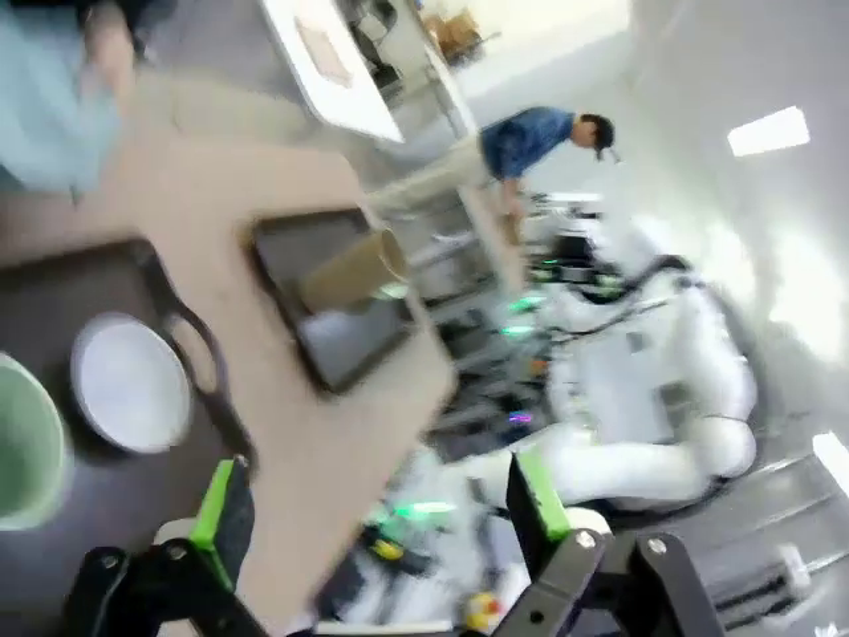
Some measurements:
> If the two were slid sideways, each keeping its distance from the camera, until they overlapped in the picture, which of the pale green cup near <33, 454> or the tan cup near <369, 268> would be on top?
the pale green cup
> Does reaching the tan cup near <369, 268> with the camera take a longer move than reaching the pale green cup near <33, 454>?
yes
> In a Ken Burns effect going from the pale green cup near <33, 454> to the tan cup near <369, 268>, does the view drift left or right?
right
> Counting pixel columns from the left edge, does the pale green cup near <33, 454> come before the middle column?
yes
